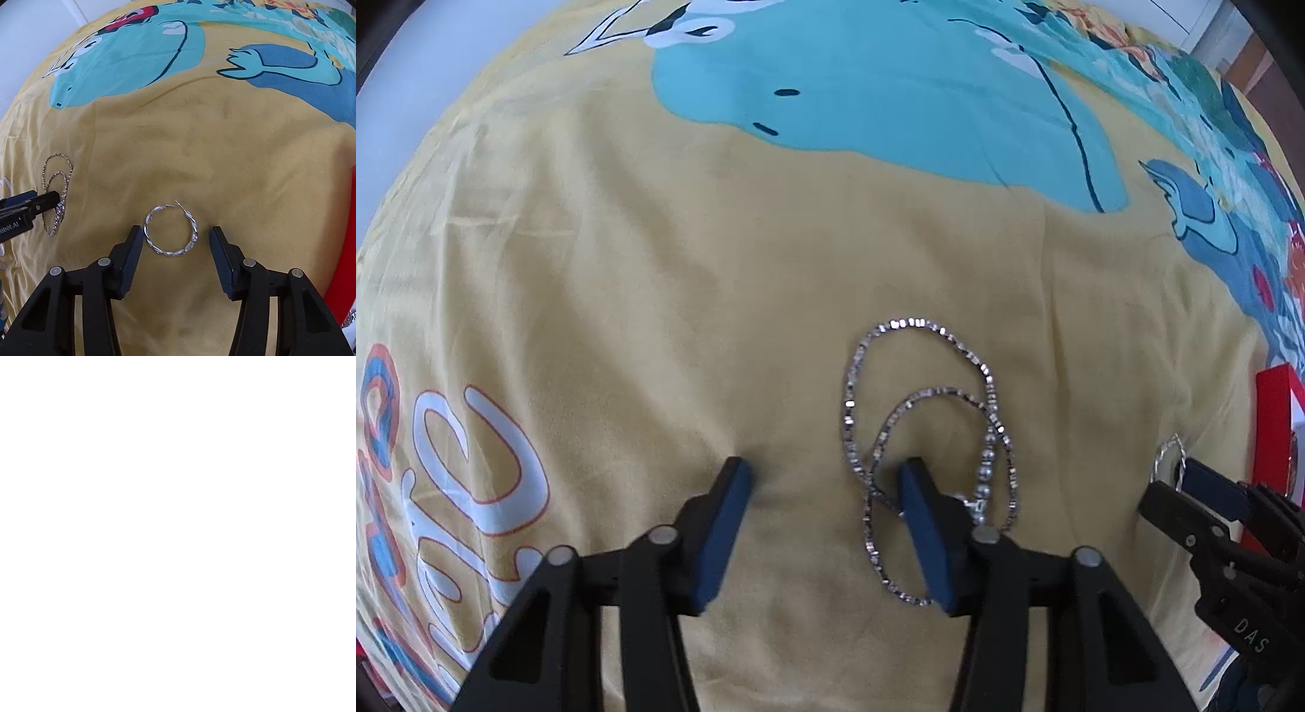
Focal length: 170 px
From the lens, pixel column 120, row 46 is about 8.8in away.
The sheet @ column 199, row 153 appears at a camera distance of 4.9in.
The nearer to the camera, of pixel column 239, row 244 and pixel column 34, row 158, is pixel column 239, row 244.
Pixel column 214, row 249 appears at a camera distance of 3.8in.
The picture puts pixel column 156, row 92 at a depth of 5.8in.
